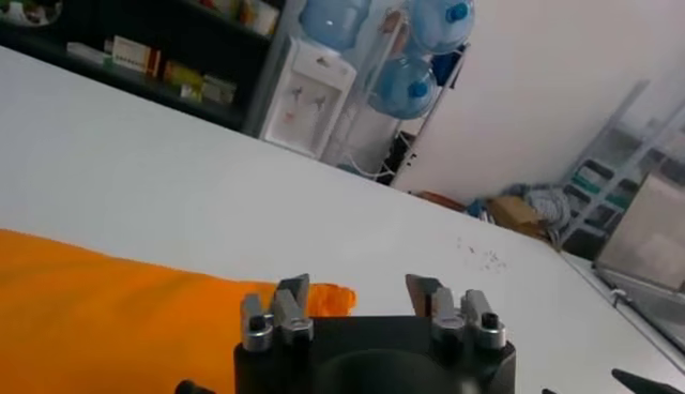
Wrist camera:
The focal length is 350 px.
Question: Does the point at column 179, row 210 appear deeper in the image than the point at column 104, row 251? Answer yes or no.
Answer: yes

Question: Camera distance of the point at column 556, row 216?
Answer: approx. 2343mm

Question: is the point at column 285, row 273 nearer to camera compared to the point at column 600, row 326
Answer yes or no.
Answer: yes

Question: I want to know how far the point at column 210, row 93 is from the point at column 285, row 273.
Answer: approx. 1518mm

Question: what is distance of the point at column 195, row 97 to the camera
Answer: approx. 1538mm

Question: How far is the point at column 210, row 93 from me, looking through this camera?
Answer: approx. 1644mm

